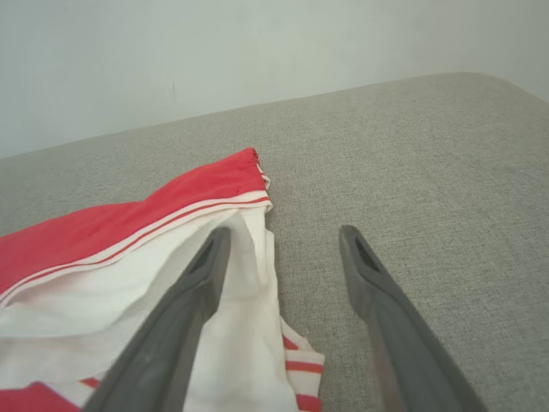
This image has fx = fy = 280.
distance camera pixel x=225, y=105
In millimetres, please.
534 millimeters or so.
the depth at pixel x=541, y=166? In millimetres, please.
It's about 189 millimeters away.
I need to know which is nearer the camera, pixel x=90, y=76 or pixel x=194, y=311.
Closer: pixel x=194, y=311
